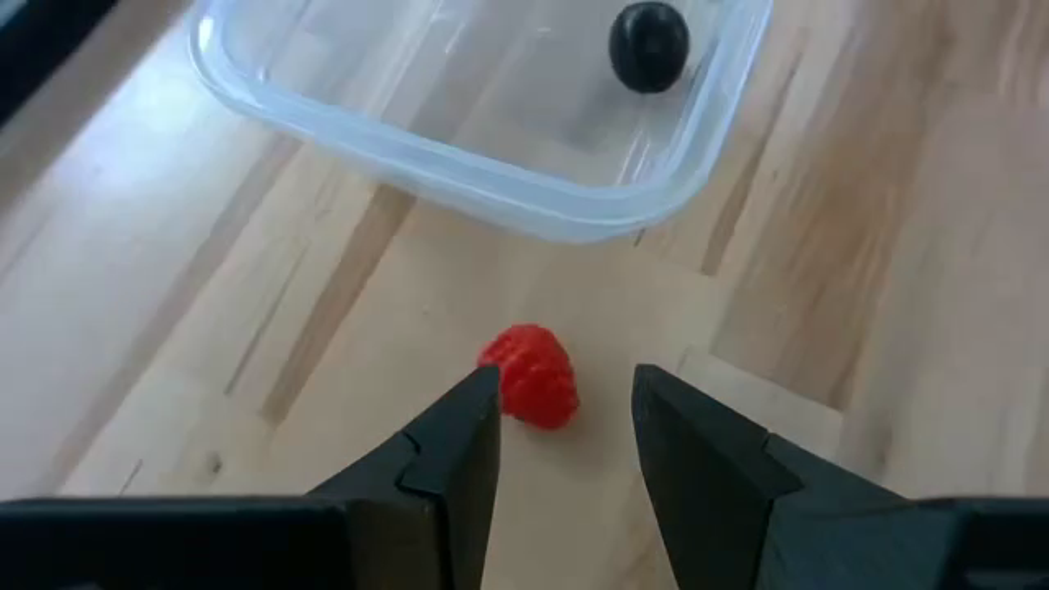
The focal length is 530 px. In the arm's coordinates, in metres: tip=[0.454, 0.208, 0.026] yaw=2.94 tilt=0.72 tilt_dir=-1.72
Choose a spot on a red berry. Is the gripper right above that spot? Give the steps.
Red berry: at (531, 376)
Going straight down, the gripper lands at: (573, 412)
Gap right in the picture ~ -0.010 m
Gap up in the picture ~ 0.007 m
Picture right, in the arm's axes = (cos(yaw), sin(yaw)) = (cos(2.94), sin(2.94)) = (-0.980, 0.200)
Picture up, in the arm's axes = (-sin(yaw), cos(yaw)) = (-0.200, -0.980)
Move = gap right * picture right + gap up * picture up = -0.010 * (-0.980, 0.200) + 0.007 * (-0.200, -0.980) = (0.008, -0.009) m
Target = tip + move = (0.454, 0.208) + (0.008, -0.009) = (0.462, 0.199) m
Distance to move = sqrt(0.008**2 + (-0.009)**2) = 0.012 m
Lined up (within 0.02 m)? 0.012 < 0.02, so yes
